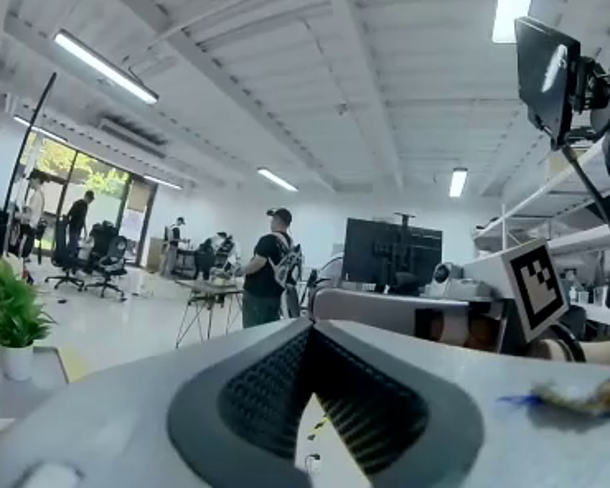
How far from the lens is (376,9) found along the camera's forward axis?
1242 mm

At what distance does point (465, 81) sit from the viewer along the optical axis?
172.4 centimetres

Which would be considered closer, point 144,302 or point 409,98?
point 409,98

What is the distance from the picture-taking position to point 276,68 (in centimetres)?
209.5

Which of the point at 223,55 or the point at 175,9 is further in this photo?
the point at 223,55

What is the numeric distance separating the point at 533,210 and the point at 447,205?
2.38 m

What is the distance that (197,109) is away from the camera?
3095 millimetres

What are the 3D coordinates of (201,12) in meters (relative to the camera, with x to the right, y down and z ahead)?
(-0.819, -1.621, 1.281)

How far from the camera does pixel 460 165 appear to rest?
342.9 centimetres

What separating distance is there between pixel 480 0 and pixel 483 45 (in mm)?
439

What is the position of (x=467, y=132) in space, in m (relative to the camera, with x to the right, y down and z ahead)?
(2.057, -1.359, 2.531)

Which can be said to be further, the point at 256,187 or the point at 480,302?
the point at 256,187

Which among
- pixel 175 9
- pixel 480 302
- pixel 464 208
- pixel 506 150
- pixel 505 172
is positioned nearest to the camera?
pixel 480 302

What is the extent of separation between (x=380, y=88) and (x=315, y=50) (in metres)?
0.78

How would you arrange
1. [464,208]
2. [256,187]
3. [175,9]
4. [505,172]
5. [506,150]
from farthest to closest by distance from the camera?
[256,187] → [464,208] → [505,172] → [506,150] → [175,9]

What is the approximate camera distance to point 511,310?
13.0 centimetres

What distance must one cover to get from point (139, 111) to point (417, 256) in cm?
427.7

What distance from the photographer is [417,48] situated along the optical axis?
59.76 inches

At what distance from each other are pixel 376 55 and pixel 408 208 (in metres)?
3.08

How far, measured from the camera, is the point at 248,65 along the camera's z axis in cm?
209.2

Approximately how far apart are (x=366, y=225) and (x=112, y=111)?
4509 mm

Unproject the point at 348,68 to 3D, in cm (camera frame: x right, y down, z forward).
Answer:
(38.2, -163.8, 193.5)

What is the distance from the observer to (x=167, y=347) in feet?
8.21
